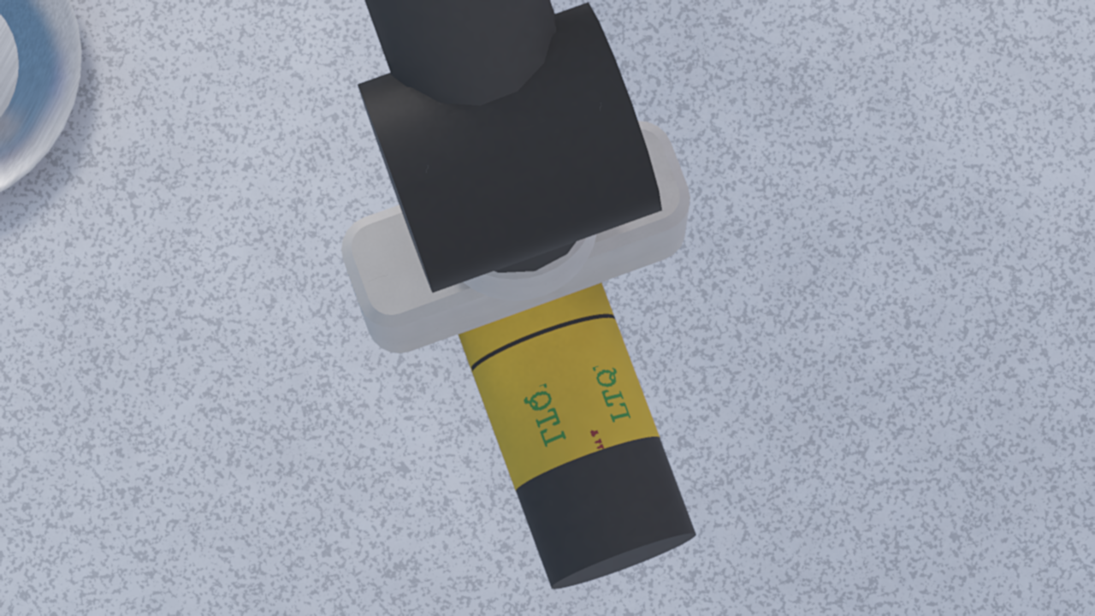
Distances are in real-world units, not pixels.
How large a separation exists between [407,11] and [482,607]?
64.4 cm

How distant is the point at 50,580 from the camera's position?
5.591 feet

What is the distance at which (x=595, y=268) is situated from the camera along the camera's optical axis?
127.9 centimetres

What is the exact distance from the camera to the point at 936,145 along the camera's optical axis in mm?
1733

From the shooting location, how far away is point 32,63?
173.7 cm

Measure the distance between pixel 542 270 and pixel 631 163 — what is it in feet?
0.343

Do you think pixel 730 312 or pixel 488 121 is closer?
pixel 488 121

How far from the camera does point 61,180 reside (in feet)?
5.694

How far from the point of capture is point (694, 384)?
171.6cm

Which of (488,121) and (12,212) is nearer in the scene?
(488,121)

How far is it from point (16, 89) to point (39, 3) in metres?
0.044

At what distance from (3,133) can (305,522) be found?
0.802 feet

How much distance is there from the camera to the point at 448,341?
5.644ft

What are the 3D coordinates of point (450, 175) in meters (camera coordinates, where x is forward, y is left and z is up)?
(1.105, 0.031, 0.042)

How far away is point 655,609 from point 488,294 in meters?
0.484

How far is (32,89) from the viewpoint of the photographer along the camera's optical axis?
1.734m

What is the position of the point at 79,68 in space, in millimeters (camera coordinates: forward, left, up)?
(1725, 230, 118)

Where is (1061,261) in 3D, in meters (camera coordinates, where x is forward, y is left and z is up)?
(1.723, -0.252, 0.023)

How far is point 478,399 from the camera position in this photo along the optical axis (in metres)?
1.716

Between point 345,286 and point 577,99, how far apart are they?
2.066 feet
